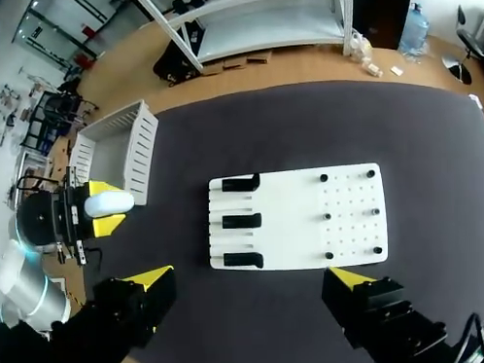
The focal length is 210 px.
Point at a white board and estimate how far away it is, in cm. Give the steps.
Location: (293, 238)
Edge pixels: (292, 171), (301, 269)
Apparent span = sqrt((301 - 292)^2 + (269 - 171)^2) = 98 px
Physical span: about 15.7 cm
Depth = focal length * physical span / apparent span = 210 * 15.7 / 98 = 33.6 cm
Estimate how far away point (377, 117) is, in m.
0.308
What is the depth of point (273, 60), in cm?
124.2
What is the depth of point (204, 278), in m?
0.347
